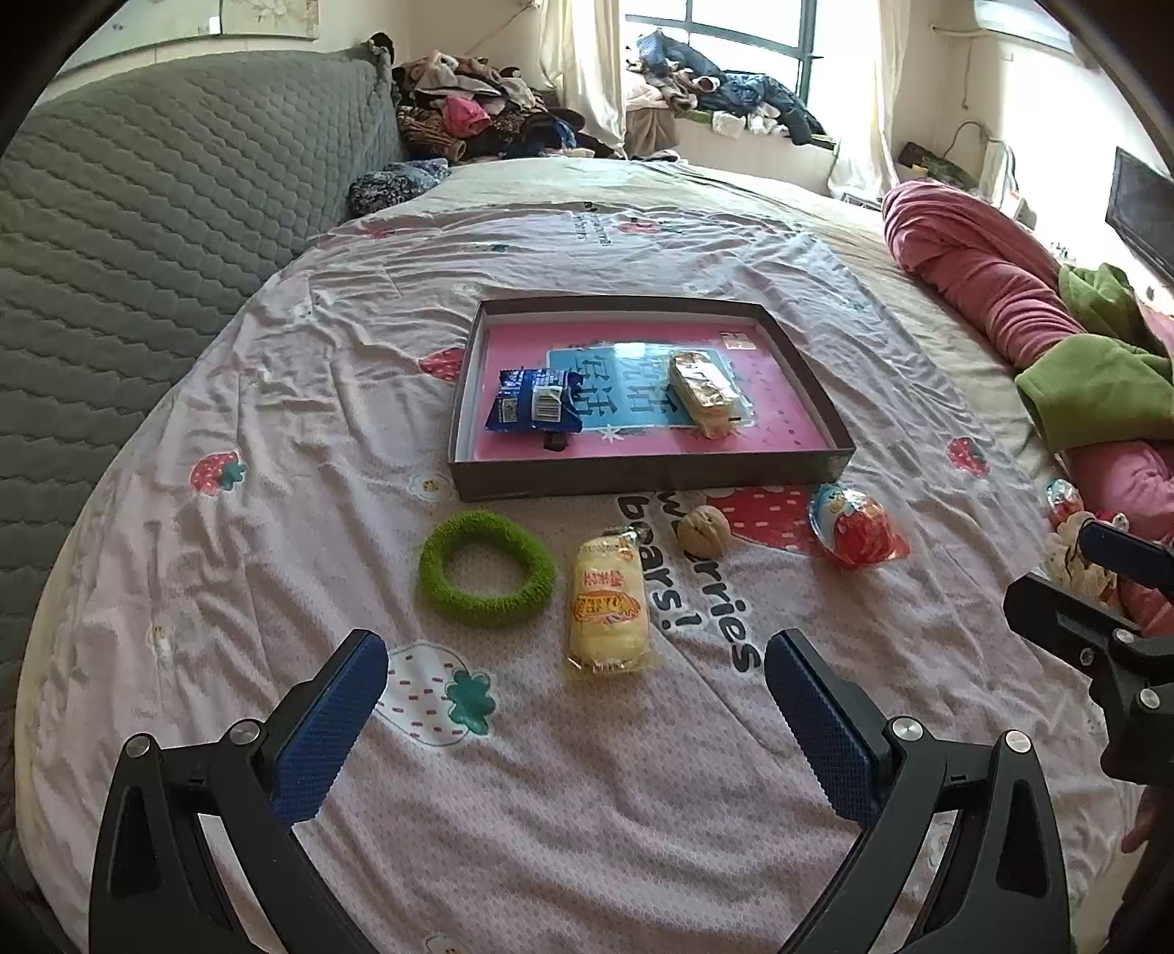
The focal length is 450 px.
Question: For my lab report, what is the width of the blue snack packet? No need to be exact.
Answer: 58 millimeters

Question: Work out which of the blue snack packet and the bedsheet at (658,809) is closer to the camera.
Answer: The bedsheet

